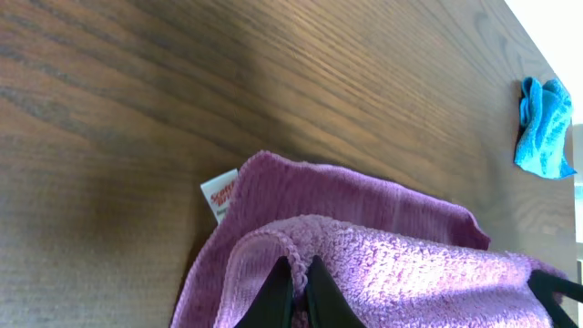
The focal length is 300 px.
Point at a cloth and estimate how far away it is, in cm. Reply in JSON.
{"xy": [545, 104], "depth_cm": 47.3}
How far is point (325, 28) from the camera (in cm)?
21.4
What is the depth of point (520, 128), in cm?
47.0
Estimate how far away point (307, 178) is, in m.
0.187
